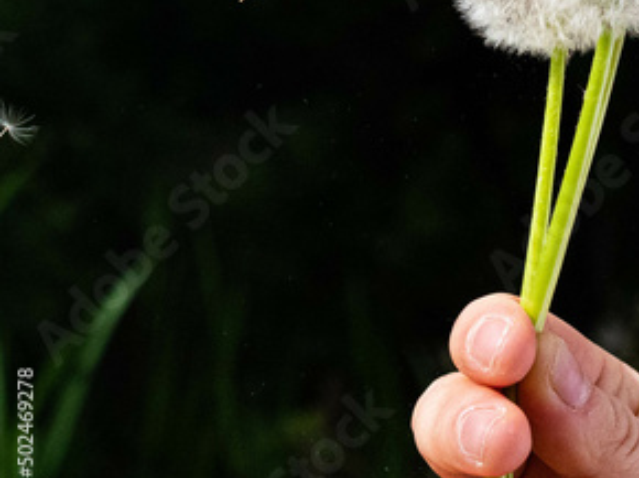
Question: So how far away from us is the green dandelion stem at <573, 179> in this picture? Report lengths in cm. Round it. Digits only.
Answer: 28

